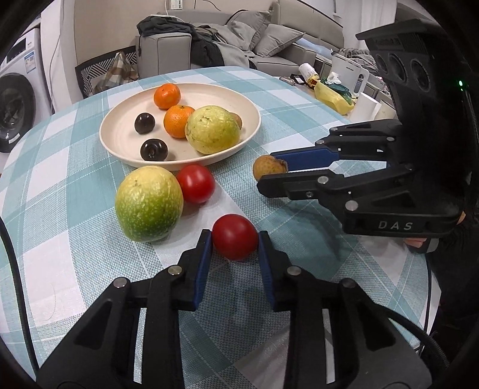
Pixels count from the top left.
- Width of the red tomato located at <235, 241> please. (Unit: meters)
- 0.031 meters
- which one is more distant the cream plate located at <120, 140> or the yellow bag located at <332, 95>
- the yellow bag
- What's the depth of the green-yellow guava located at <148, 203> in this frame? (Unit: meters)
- 0.097 meters
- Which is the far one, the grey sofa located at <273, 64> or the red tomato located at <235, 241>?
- the grey sofa
